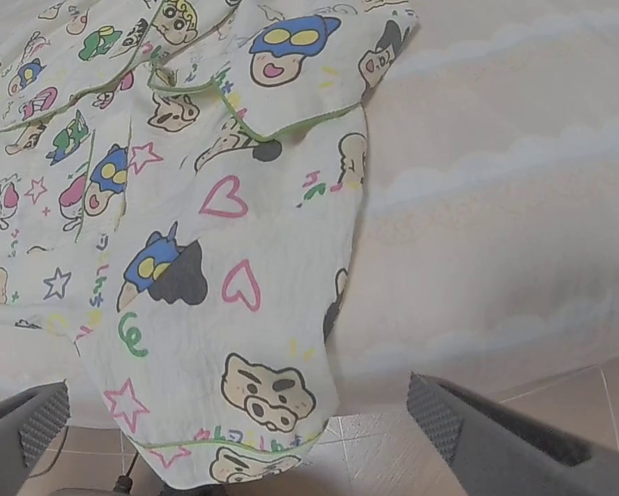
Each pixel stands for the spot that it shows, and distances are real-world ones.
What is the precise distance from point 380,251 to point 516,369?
87mm

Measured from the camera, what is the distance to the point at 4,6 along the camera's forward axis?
1.626 ft

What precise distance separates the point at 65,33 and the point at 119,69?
0.563 feet

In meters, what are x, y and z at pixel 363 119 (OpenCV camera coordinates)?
(0.031, -0.068, 0.189)

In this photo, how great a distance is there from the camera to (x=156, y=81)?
0.731 feet

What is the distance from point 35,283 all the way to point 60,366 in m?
0.060

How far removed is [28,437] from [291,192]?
0.472ft

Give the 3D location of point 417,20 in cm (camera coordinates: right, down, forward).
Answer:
(7.5, -14.2, 20.6)

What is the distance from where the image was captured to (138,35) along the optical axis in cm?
25.7

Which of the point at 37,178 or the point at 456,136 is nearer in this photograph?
the point at 456,136

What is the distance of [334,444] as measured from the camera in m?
0.526

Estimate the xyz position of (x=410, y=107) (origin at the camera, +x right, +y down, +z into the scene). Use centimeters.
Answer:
(5.7, -7.4, 18.7)

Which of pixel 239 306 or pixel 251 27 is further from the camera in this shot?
pixel 251 27

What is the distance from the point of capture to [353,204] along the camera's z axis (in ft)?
0.570

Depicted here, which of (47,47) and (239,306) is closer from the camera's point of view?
(239,306)

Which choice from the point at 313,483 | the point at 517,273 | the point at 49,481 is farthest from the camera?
the point at 49,481

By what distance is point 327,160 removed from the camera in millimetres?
181

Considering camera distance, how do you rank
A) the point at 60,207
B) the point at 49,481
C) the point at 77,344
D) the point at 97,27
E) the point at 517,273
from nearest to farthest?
the point at 517,273, the point at 77,344, the point at 60,207, the point at 97,27, the point at 49,481

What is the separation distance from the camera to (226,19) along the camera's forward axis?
250 millimetres

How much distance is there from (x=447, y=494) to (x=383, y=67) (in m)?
0.561

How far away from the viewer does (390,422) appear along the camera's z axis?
20.64 inches

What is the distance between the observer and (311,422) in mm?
158
